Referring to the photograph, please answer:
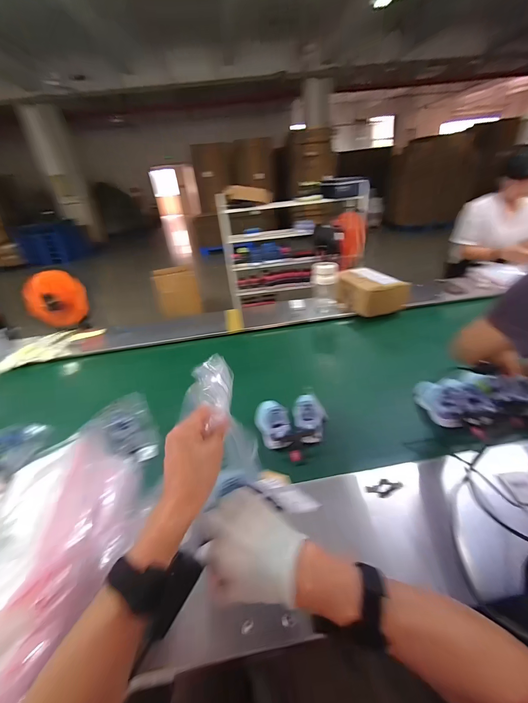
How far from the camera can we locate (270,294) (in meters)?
2.507

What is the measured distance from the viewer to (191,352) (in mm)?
1261

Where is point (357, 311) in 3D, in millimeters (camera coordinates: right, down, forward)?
(400, -170, 1212)

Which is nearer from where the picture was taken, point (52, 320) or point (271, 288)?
point (52, 320)

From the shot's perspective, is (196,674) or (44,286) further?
(44,286)

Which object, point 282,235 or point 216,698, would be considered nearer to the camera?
point 216,698

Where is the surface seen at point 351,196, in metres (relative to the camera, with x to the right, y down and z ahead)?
(0.645, -1.147, 2.099)

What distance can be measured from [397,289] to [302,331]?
419mm

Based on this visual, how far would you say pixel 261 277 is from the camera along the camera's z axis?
8.100 ft

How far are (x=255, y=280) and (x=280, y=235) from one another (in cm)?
43.3

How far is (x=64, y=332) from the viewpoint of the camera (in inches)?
51.55

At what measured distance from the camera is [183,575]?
0.985 ft

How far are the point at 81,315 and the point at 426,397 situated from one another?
1.618 m

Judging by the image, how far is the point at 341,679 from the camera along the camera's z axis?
0.436m

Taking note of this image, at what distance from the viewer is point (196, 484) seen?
30.4cm

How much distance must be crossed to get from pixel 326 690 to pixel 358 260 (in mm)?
2251

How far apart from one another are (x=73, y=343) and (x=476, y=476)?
1474 mm

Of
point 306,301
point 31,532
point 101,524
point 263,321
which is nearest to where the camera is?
point 101,524

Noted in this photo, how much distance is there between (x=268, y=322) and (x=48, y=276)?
136.0cm

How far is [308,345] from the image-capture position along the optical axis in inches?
50.61

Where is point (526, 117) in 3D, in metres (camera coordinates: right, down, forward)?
(1.706, -1.521, 1.847)

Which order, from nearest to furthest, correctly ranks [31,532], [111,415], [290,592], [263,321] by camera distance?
[290,592] < [31,532] < [111,415] < [263,321]

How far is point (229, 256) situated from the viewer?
2382 mm
